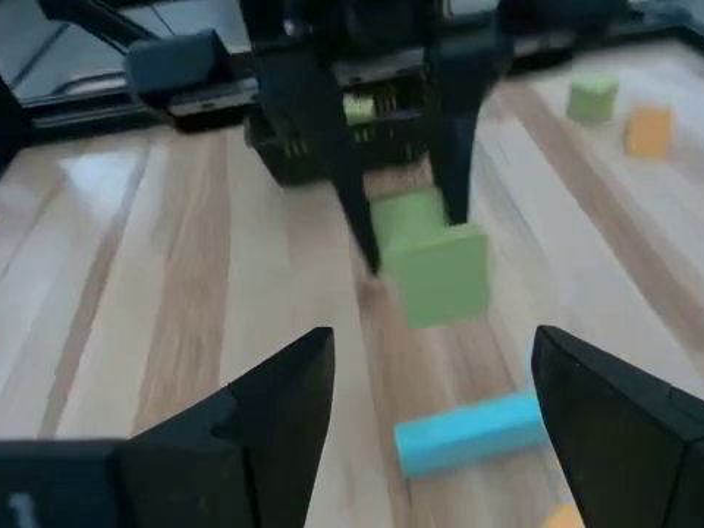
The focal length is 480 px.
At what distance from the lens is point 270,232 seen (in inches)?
14.47

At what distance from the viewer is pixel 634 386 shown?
0.234 feet

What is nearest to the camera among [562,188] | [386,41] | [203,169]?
[386,41]

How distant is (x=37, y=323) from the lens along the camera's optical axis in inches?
13.09

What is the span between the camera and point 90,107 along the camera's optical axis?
530 millimetres

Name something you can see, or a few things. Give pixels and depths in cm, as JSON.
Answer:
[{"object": "blue bar", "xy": [470, 430], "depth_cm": 20.5}, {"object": "green bar", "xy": [427, 257], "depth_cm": 14.8}]

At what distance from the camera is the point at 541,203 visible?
1.139 ft

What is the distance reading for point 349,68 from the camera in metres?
0.190

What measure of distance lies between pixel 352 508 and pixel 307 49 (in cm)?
19.5

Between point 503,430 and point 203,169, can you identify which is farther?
point 203,169

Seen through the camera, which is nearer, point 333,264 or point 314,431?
point 314,431

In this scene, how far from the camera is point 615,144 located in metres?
0.386

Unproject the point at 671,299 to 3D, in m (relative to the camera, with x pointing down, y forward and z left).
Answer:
(0.022, 0.269, -0.192)

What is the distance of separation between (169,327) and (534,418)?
22.7cm

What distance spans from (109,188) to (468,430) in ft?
1.259

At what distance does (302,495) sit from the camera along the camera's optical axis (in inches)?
3.27

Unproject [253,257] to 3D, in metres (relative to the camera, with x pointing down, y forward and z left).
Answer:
(-0.005, 0.350, 0.070)

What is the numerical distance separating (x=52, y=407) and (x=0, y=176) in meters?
0.305
